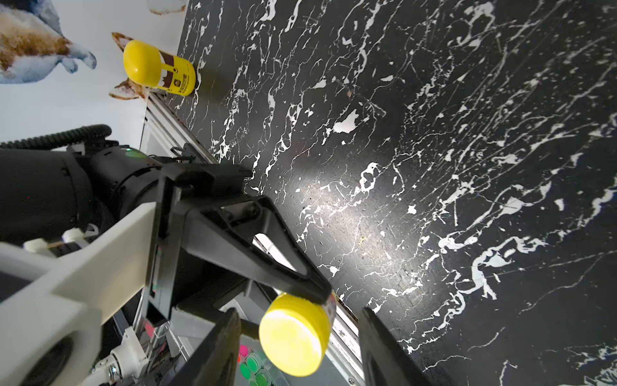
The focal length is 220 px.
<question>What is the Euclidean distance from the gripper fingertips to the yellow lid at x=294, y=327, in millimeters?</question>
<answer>Approximately 7 millimeters</answer>
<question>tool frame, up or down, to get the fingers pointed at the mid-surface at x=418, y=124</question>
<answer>Up</answer>
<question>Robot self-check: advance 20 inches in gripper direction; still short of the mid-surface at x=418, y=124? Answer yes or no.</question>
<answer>No</answer>
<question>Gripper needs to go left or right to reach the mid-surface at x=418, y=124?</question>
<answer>Right</answer>
